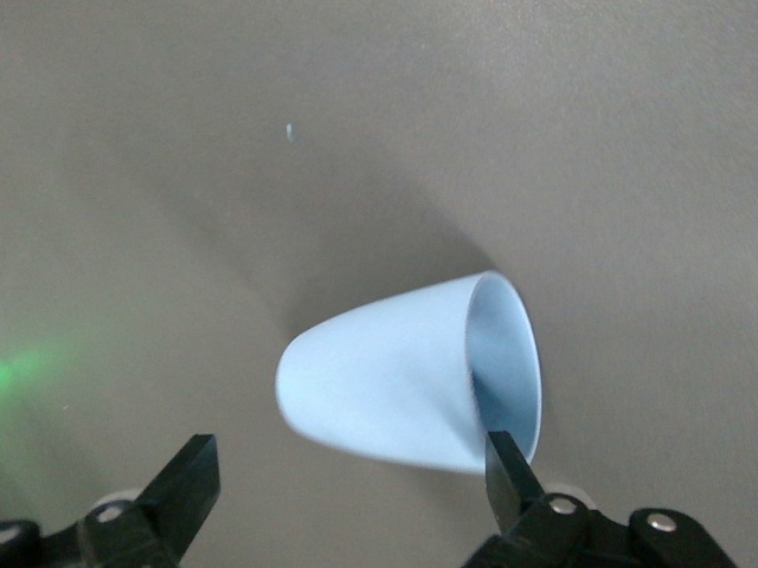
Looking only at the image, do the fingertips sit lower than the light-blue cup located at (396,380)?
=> Yes.
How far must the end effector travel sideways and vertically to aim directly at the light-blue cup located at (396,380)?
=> Right by 1.5 cm, then up by 2.7 cm.
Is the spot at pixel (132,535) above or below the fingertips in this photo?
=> Below.
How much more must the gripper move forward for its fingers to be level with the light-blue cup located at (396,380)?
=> 0.9 cm.
